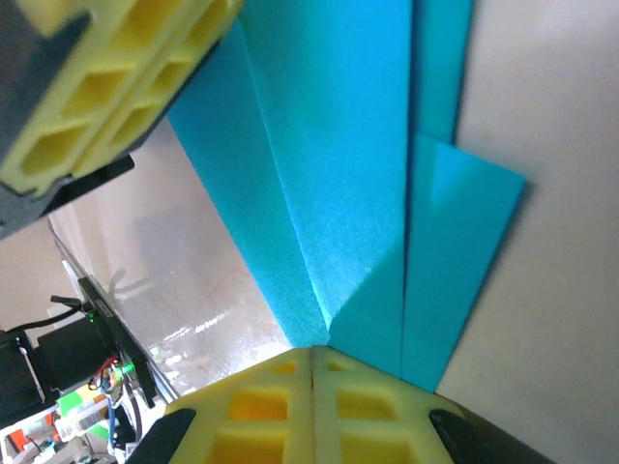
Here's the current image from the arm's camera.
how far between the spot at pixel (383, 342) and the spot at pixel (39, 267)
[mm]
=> 720 millimeters.
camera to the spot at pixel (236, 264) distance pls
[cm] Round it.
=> 11 centimeters.
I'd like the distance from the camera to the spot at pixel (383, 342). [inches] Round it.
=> 3 inches.
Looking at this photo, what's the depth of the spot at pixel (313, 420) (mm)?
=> 61 millimeters.
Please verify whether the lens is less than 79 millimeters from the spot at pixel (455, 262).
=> Yes.
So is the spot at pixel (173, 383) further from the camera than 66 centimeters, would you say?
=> No.
